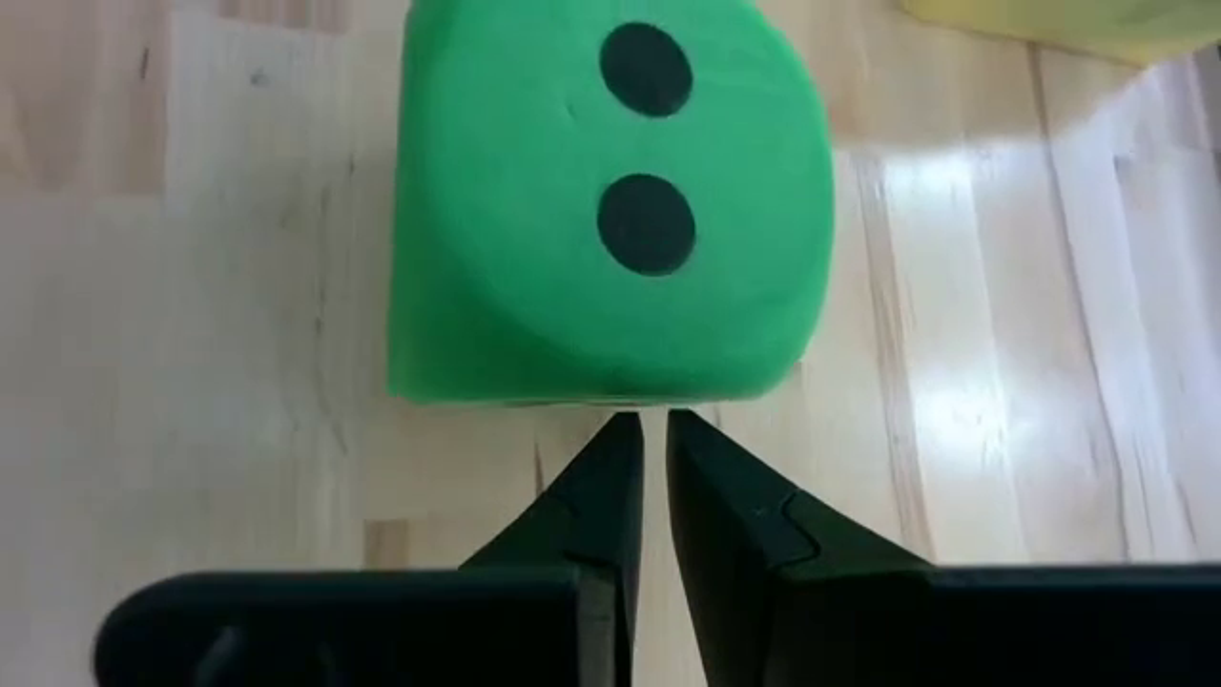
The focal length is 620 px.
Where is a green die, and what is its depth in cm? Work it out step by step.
Pixel: (617, 193)
Edges: (397, 201), (832, 201)
Size in the image = 832 - 397 = 435 px
Actual size ≈ 7.5 cm
Depth = focal length × actual size / size in the image = 620 × 7.5 / 435 = 10.7 cm
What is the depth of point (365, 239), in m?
0.160
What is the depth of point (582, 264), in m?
0.094
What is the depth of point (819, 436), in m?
0.197
